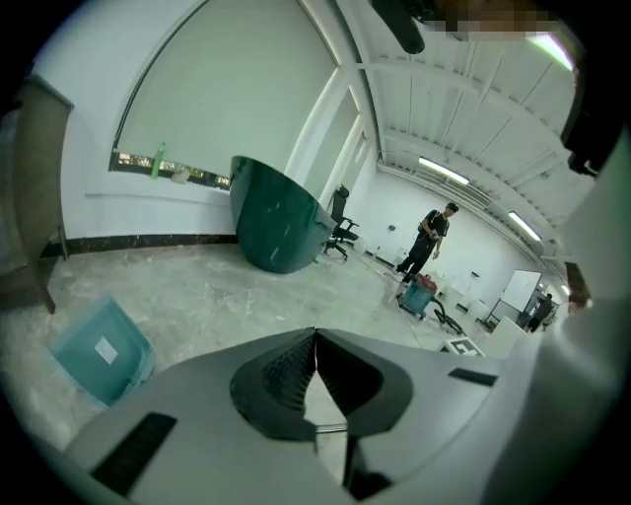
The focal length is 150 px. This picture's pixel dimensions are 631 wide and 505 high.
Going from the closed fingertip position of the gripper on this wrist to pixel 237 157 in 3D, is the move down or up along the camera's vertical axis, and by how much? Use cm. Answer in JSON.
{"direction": "up", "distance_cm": 60.7}

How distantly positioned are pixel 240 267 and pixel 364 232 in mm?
4142

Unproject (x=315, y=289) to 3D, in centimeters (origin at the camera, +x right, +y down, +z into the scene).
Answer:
(1.7, 27.6, 121.3)

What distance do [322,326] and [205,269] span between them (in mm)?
814

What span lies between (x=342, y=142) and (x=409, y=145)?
169.2cm

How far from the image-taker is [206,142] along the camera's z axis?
32.66 inches

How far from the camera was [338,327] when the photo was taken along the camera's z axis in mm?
869

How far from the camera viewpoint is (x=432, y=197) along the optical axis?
3.49 metres

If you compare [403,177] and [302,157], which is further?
[403,177]

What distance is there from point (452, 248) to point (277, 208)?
15.995 feet

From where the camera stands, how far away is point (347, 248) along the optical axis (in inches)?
156.50

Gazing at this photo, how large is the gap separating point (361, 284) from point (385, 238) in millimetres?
3075

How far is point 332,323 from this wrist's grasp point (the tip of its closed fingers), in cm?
87.2

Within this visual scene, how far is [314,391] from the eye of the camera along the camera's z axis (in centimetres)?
45.5

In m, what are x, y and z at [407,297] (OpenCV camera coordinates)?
(1.101, 0.486, 1.557)

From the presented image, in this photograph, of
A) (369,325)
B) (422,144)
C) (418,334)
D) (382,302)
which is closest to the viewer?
(369,325)

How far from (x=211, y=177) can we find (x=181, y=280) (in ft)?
2.99

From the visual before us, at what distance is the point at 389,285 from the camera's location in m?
2.27

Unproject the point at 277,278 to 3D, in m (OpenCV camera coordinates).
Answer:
(-0.279, 0.173, 1.121)

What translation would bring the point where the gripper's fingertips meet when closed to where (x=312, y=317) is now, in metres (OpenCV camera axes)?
(-0.020, 0.319, 0.762)

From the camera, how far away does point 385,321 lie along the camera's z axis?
1167 millimetres

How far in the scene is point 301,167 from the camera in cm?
162.4

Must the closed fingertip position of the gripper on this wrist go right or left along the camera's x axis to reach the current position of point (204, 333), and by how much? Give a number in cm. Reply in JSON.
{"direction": "left", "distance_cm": 44.8}

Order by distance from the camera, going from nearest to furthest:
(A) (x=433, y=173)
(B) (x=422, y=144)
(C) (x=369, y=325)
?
(C) (x=369, y=325) < (B) (x=422, y=144) < (A) (x=433, y=173)

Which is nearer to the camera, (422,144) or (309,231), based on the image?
(309,231)

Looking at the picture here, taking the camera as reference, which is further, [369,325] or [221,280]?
[369,325]

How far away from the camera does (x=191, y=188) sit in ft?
2.65
